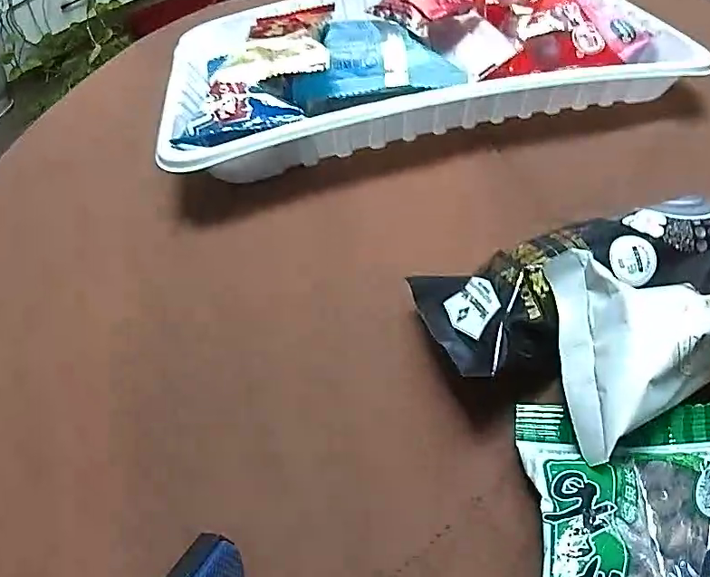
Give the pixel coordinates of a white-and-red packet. (678,337)
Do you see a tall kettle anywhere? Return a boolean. false
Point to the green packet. (604,570)
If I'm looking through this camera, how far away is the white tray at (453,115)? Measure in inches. 10.8 in
